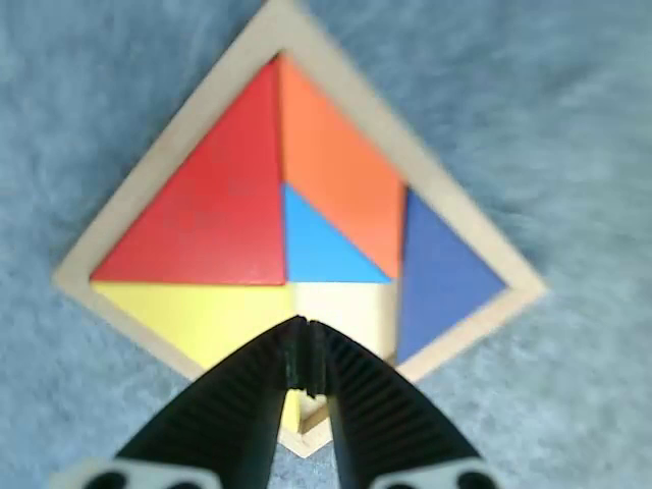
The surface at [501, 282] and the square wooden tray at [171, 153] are 11.2 centimeters apart.
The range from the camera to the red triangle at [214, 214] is 14.4 centimeters.
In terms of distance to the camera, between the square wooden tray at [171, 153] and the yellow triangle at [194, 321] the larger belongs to the yellow triangle.
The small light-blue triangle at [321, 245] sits 14.8 centimeters from the camera.
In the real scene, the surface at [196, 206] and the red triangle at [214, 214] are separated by 0.6 centimeters, point to point.
